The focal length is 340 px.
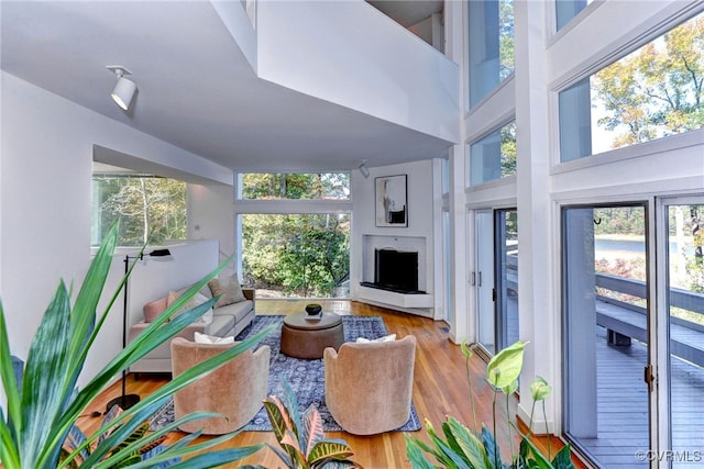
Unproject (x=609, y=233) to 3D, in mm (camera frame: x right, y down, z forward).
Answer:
(1695, -7, 2215)

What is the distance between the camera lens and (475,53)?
13.8 feet

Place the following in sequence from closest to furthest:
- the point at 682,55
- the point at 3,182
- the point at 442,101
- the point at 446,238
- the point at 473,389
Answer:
the point at 682,55 → the point at 3,182 → the point at 473,389 → the point at 442,101 → the point at 446,238

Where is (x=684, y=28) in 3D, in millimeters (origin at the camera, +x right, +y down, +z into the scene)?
(1686, -1048, 1708)

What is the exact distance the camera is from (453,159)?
4621 millimetres

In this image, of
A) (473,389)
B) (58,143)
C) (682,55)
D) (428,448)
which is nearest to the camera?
(428,448)

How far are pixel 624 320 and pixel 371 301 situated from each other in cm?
481

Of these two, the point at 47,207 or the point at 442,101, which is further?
the point at 442,101

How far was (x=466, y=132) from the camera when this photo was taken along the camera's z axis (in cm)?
436

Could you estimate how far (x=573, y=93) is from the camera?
2496 millimetres

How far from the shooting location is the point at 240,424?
2689 millimetres

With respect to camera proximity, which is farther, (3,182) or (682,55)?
(3,182)

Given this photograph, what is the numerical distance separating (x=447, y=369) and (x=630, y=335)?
212 centimetres

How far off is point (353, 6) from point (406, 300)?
14.5 ft

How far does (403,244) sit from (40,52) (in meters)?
5.43

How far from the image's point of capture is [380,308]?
21.5 ft

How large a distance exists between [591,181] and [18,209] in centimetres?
402

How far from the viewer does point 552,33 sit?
8.70 feet

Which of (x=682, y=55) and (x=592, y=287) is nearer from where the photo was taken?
(x=682, y=55)

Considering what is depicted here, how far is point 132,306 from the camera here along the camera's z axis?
3.85 m

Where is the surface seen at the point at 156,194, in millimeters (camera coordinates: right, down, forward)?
(-3681, -746, 6355)

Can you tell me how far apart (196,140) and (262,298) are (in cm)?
399

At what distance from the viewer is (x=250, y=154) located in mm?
5203
